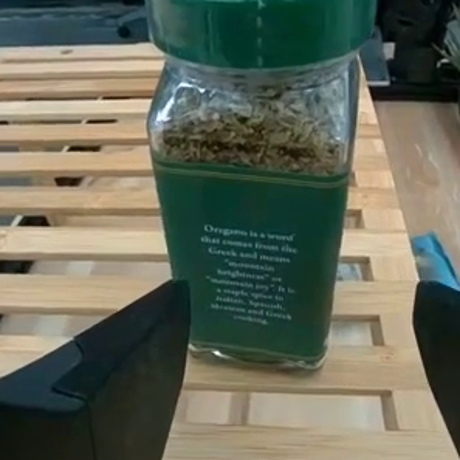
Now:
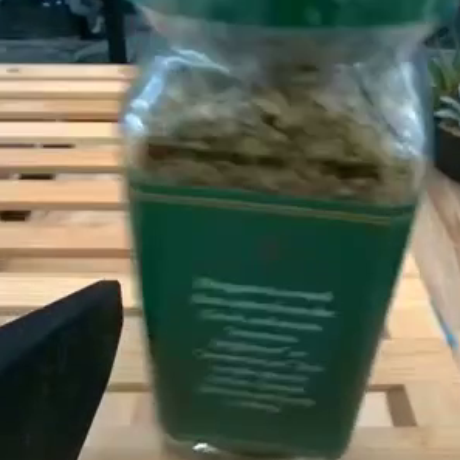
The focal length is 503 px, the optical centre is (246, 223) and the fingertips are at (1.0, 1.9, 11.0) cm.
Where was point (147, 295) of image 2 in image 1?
[169, 240]
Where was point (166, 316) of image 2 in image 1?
[183, 254]
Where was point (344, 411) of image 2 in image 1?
[315, 324]
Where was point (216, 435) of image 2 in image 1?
[224, 343]
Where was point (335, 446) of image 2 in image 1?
[310, 353]
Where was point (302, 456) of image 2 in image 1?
[287, 360]
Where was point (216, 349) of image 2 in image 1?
[218, 276]
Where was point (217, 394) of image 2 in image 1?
[222, 310]
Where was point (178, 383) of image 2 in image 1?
[198, 303]
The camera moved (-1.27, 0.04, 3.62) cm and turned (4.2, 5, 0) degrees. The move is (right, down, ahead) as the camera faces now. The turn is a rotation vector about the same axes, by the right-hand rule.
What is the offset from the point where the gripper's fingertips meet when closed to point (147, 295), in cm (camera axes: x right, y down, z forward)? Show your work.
Same point in image 1: (169, 240)
Lens distortion: small
With the camera's turn undone = (169, 240) rotated by (-4.2, -5, 0) degrees = (123, 278)
Shift in x = 123 − 147 = -24 px
Pixels from centre = 123 − 246 = -123 px
Depth = (focal length × move right − pixels from centre × move ahead) ÷ shift = (503 × (-1.27) − (-123) × 3.62) ÷ (-24) = (-638.81 − (-445.26)) ÷ (-24) = -193.55 ÷ (-24) = 8.1 cm
Right of the camera = (x − centre x) × depth ÷ focal length = (147 − 246) × 8.1 ÷ 503 = -1.6 cm
Down from the camera = (y − centre y) × depth ÷ focal length = (295 − 223) × 8.1 ÷ 503 = 1.2 cm
From the fingertips = (right, down, depth) − fingertips = (-1.6, 1.2, 8.1) − (1.0, 1.9, 11.0) = (-2.6, -0.7, -2.9) cm
Would the fingertips close on that exact spot? maybe
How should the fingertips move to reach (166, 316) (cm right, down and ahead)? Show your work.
Same point in image 1: (183, 254)
Lens distortion: small
With the camera's turn undone = (183, 254) rotated by (-4.2, -5, 0) degrees = (137, 292)
Shift in x = 137 − 166 = -29 px
Pixels from centre = 137 − 246 = -109 px
Depth = (focal length × move right − pixels from centre × move ahead) ÷ shift = (503 × (-1.27) − (-109) × 3.62) ÷ (-29) = (-638.81 − (-394.58)) ÷ (-29) = -244.23 ÷ (-29) = 8.4 cm
Right of the camera = (x − centre x) × depth ÷ focal length = (166 − 246) × 8.4 ÷ 503 = -1.3 cm
Down from the camera = (y − centre y) × depth ÷ focal length = (316 − 223) × 8.4 ÷ 503 = 1.6 cm
From the fingertips = (right, down, depth) − fingertips = (-1.3, 1.6, 8.4) − (1.0, 1.9, 11.0) = (-2.3, -0.3, -2.6) cm
Would the fingertips close on that exact spot? maybe
